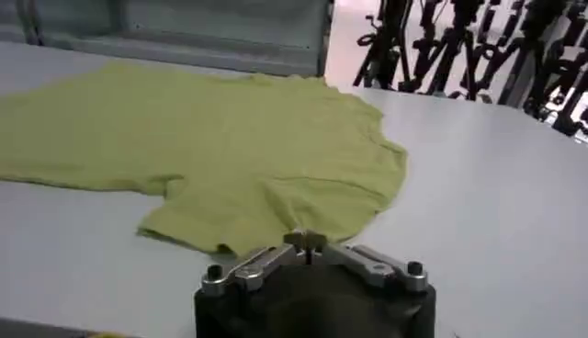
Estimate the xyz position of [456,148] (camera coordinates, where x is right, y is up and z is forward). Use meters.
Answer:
(0.218, 0.037, 0.417)

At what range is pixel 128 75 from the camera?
0.55 metres

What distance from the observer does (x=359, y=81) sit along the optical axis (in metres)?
1.36

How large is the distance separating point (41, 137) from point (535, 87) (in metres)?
1.42

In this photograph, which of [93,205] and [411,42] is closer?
[93,205]

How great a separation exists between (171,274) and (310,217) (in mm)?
113

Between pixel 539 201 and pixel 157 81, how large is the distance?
0.58 meters

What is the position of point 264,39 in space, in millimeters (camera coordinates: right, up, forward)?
(-154, 617, 1389)

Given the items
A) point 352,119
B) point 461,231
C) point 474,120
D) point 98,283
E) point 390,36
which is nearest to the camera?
point 98,283

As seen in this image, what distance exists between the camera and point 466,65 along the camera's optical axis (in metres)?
1.26

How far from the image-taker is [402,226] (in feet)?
0.84

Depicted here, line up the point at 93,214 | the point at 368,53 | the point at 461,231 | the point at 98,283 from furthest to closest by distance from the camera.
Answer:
the point at 368,53 > the point at 461,231 > the point at 93,214 > the point at 98,283

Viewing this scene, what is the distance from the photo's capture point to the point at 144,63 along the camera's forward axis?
648mm

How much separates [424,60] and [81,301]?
1.27 metres

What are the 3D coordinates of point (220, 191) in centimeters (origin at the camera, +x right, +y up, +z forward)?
(-6.9, -1.5, 26.9)

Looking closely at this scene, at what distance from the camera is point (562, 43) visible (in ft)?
3.31

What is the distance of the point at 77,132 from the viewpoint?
0.34 metres

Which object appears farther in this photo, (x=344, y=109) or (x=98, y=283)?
(x=344, y=109)

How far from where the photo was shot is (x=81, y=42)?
1.10 m

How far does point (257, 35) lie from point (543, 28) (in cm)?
112.6

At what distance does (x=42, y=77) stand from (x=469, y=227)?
63.9cm

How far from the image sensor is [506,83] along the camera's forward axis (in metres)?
1.22

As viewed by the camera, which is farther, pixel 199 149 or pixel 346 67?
pixel 346 67
